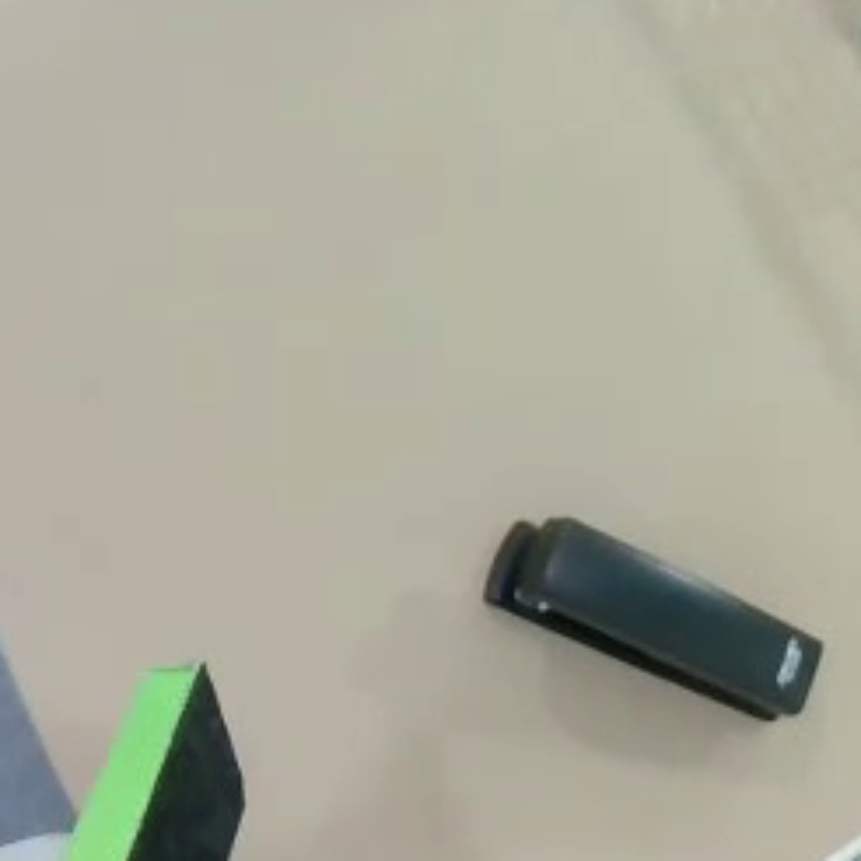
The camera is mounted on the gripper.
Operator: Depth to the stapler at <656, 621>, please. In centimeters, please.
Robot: 41 centimeters.
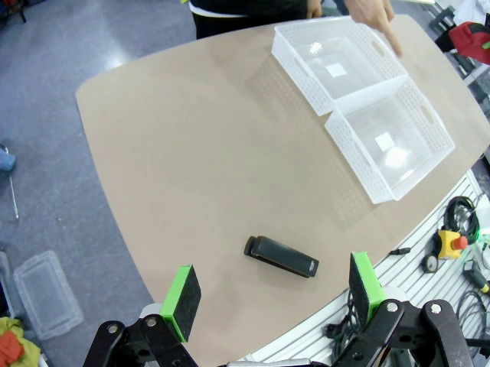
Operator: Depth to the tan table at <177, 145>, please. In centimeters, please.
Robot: 48 centimeters.
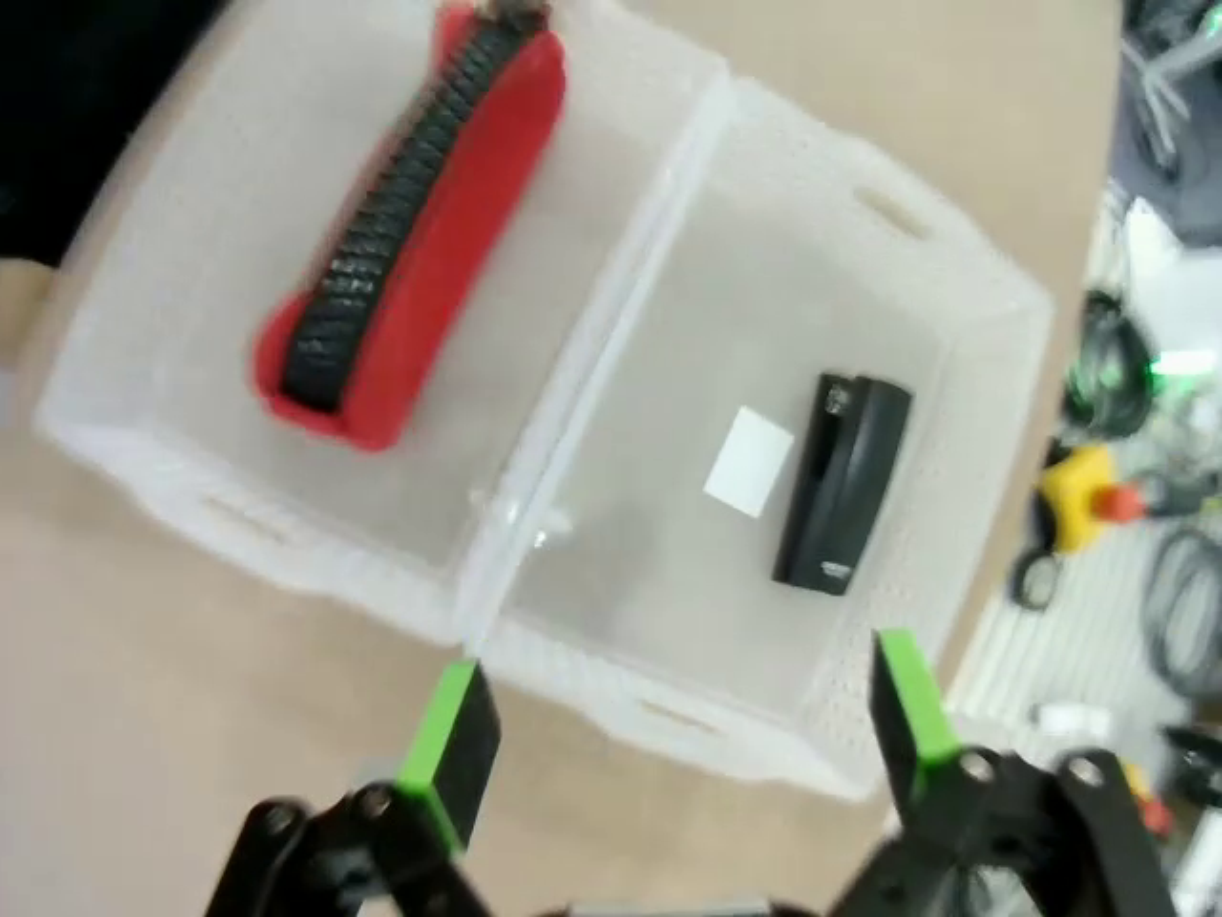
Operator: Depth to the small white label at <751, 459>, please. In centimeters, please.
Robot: 37 centimeters.
